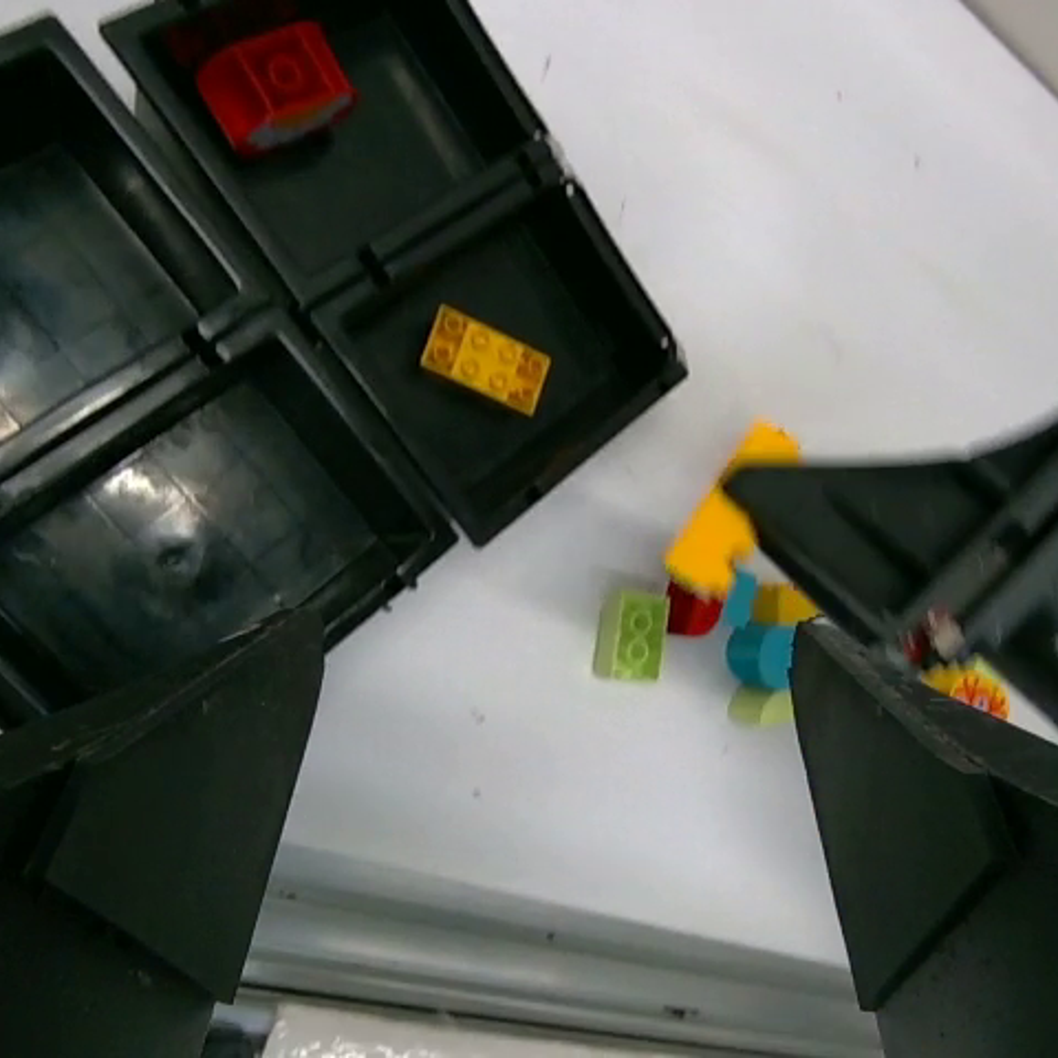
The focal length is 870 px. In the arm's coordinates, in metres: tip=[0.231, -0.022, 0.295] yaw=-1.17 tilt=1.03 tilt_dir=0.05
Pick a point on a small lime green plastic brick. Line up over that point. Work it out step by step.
Small lime green plastic brick: at (633, 616)
Spot straight below the gripper: (272, 599)
Gap right in the picture ≈ 0.185 m
Gap up in the picture ≈ -0.010 m
Picture right, in the arm's axes = (cos(yaw), sin(yaw)) = (cos(-1.17), sin(-1.17)) = (0.390, -0.921)
Picture up, in the arm's axes = (-sin(yaw), cos(yaw)) = (0.921, 0.390)
Move = gap right × picture right + gap up × picture up = 0.185 × (0.390, -0.921) + (-0.010) × (0.921, 0.390) = (0.063, -0.174) m
Target = tip + move = (0.231, -0.022) + (0.063, -0.174) = (0.294, -0.196) m
Length of the move = √(0.063² + (-0.174)²) = 0.185 m
Already lined up (within 0.02 m)? 0.185 ≥ 0.02, so no
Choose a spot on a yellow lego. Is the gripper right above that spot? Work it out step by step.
Yellow lego: at (470, 353)
Spot straight below the gripper: (272, 599)
Gap right in the picture ≈ 0.087 m
Gap up in the picture ≈ 0.122 m
Picture right, in the arm's axes = (cos(yaw), sin(yaw)) = (cos(-1.17), sin(-1.17)) = (0.390, -0.921)
Picture up, in the arm's axes = (-sin(yaw), cos(yaw)) = (0.921, 0.390)
Move = gap right × picture right + gap up × picture up = 0.087 × (0.390, -0.921) + 0.122 × (0.921, 0.390) = (0.146, -0.033) m
Target = tip + move = (0.231, -0.022) + (0.146, -0.033) = (0.377, -0.055) m
Length of the move = √(0.146² + (-0.033)²) = 0.150 m
Lined up (within 0.02 m)? 0.150 ≥ 0.02, so no
